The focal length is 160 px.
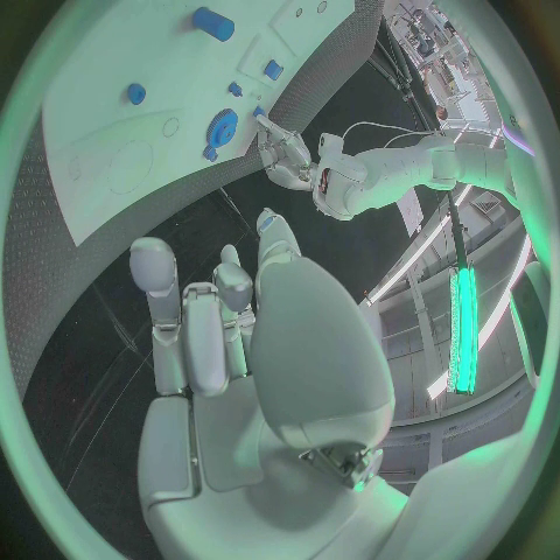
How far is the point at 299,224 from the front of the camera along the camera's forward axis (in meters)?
0.997

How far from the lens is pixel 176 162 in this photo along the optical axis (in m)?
0.191

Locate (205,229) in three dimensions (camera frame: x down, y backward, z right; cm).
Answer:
(-21.1, -75.6, -36.2)

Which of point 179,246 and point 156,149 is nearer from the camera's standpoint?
point 156,149

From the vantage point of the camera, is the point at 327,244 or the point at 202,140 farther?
the point at 327,244

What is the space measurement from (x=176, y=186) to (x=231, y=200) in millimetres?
683

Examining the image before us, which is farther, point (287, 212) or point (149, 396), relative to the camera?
point (287, 212)

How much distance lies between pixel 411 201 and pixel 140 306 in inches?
70.20

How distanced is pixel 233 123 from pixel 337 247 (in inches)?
38.06

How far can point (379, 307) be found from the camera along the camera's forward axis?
2519mm

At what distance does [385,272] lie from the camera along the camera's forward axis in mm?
1056

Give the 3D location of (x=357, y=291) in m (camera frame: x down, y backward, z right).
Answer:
(0.070, -1.121, 0.635)

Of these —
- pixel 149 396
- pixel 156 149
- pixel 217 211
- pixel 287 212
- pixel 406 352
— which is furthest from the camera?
pixel 406 352

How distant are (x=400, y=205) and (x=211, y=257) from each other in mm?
1324

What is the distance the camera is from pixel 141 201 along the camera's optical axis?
0.177m

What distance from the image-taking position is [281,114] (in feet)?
1.126

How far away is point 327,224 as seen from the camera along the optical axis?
39.18 inches

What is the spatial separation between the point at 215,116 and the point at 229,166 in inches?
7.29

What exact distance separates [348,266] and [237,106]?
1.064m

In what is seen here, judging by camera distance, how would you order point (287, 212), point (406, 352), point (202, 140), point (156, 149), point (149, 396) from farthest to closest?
1. point (406, 352)
2. point (287, 212)
3. point (149, 396)
4. point (202, 140)
5. point (156, 149)

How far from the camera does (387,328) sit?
2.385 m

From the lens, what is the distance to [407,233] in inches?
37.98

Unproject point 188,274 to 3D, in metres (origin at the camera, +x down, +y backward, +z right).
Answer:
(-0.020, -0.697, -0.424)
